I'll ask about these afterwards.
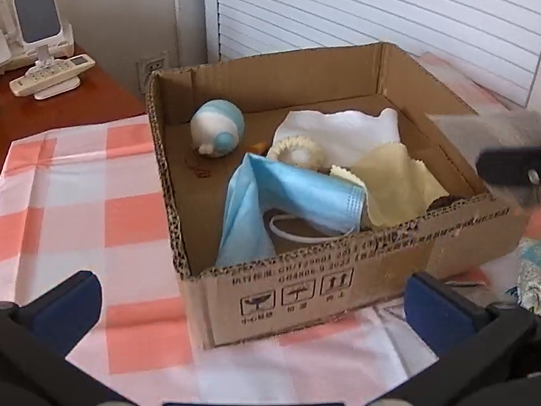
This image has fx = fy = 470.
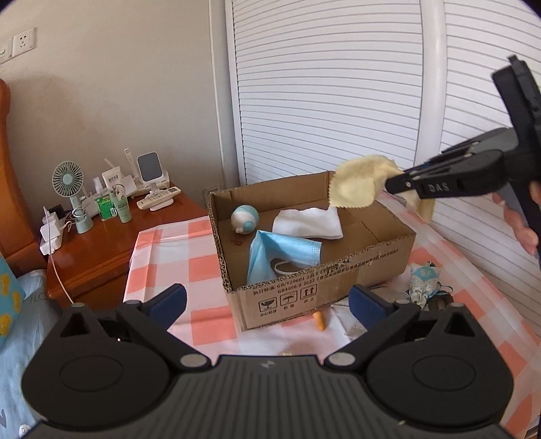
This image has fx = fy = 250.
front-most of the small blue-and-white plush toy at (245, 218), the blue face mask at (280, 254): blue face mask
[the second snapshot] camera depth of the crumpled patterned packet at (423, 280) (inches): 11.3
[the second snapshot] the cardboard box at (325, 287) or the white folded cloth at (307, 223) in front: cardboard box
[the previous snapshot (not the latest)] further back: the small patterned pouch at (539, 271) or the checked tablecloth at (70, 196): checked tablecloth
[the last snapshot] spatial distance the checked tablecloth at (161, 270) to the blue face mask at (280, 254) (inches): 7.5
